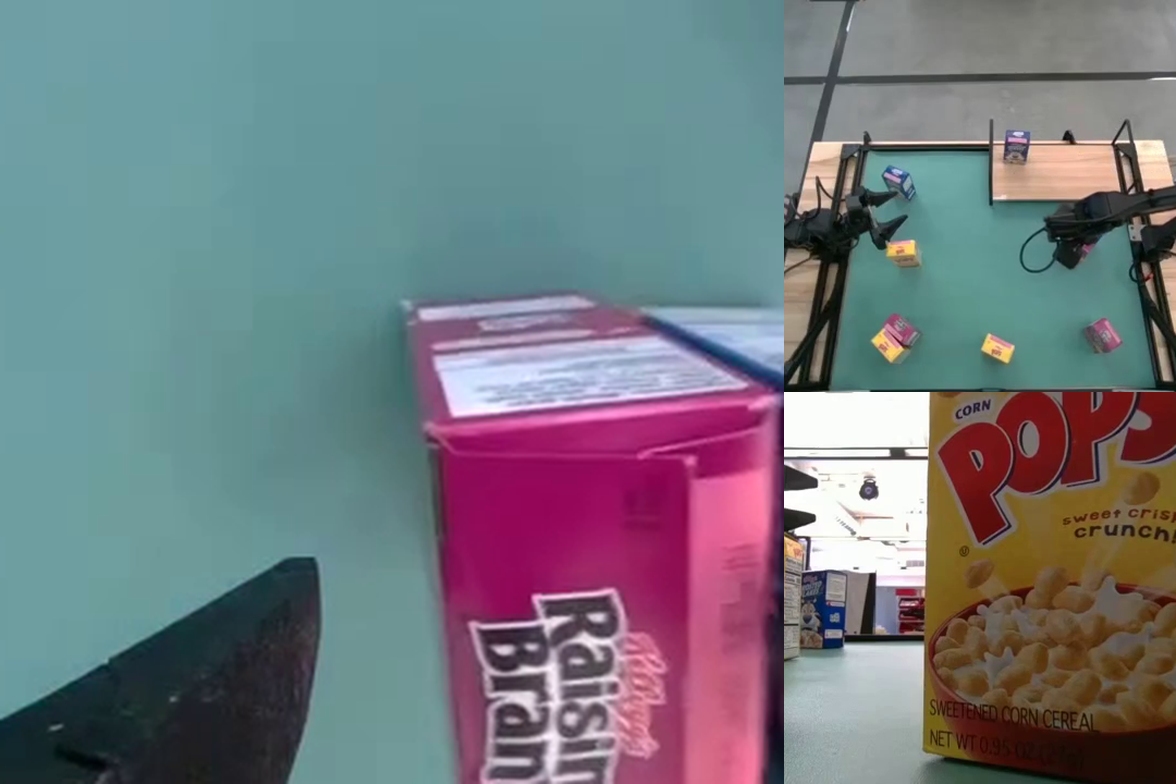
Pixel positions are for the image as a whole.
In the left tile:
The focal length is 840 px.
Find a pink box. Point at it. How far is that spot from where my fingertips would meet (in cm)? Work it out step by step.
Where the fingertips would meet: at (577, 607), depth ≈ 10.9 cm
Pink box: at (594, 581), depth ≈ 11.5 cm
Forward = object depth - fingertip depth = 11.5 - 10.9 = 0.6 cm
Right of the fingertips ≈ 0.3 cm
Down from the fingertips ≈ -0.2 cm
Total distance = √(forward² + right² + down²) = √(0.6² + 0.3² + (-0.2)²) = 0.7 cm
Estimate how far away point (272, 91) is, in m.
0.201
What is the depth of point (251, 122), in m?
0.203
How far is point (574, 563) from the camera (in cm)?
11.4
